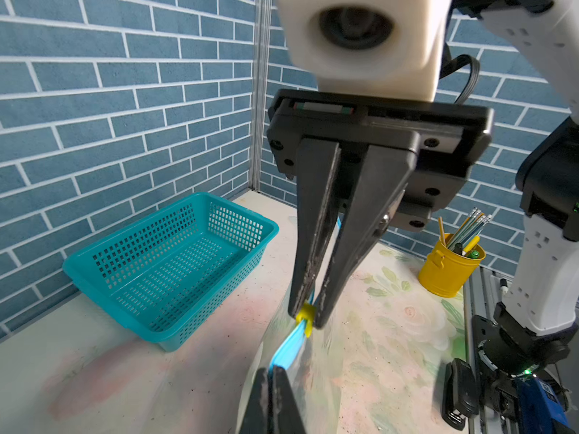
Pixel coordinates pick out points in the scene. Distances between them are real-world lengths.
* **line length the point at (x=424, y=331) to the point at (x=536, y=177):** 0.350 metres
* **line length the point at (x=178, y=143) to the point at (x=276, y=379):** 0.638 metres
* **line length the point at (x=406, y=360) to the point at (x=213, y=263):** 0.454 metres
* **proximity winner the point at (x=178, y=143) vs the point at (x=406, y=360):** The point at (x=406, y=360)
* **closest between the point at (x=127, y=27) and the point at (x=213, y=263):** The point at (x=127, y=27)
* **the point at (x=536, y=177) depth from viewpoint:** 0.303 metres
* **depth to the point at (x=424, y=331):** 0.526 metres
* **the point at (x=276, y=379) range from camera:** 0.079 metres
